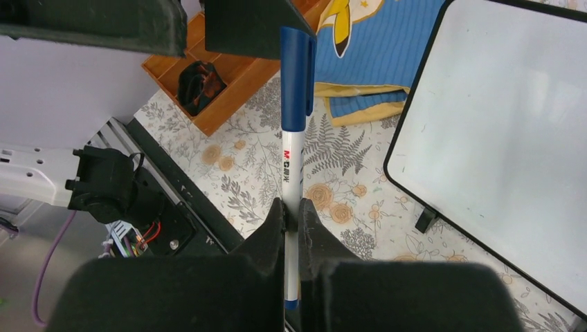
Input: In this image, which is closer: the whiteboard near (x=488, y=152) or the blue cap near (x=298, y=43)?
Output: blue cap
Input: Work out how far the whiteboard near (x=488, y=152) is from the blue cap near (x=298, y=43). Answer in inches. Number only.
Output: 9
